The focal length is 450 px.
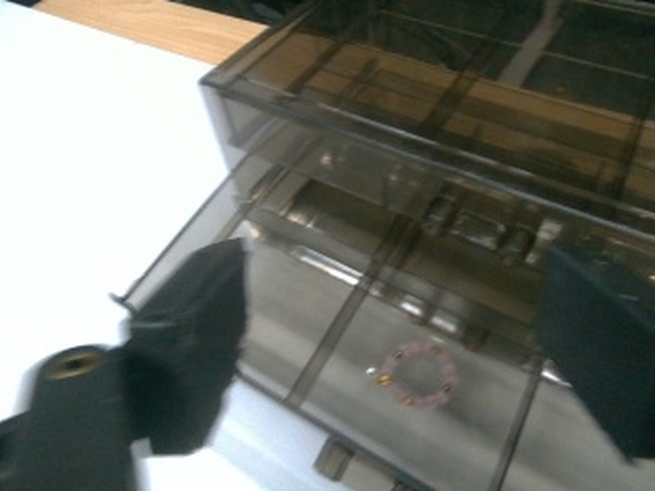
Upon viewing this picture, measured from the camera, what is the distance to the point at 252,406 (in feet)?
0.66

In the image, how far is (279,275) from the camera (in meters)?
0.24

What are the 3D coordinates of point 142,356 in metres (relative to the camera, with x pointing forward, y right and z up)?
(0.067, -0.027, -0.017)

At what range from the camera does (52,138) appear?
1.077 ft

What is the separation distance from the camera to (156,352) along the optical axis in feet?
0.22

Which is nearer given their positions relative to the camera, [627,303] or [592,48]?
[627,303]

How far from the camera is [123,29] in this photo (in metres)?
0.44

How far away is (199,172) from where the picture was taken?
0.29 meters

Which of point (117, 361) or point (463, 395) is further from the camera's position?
point (463, 395)

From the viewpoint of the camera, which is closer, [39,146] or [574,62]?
[574,62]

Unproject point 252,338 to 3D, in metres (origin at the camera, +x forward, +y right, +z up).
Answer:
(0.222, -0.037, -0.046)

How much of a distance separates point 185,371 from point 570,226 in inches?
4.39

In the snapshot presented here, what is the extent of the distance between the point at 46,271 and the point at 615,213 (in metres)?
0.28

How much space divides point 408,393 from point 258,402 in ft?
0.22

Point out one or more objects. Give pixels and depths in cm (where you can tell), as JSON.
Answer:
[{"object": "pulled-out drawer", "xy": [324, 338], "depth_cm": 21.8}, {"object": "bracelet", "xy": [416, 373]}, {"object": "small knob", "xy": [334, 457], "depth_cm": 14.3}]

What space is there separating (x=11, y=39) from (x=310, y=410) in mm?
439

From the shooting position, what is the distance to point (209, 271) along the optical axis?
8.4cm

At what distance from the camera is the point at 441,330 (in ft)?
0.70
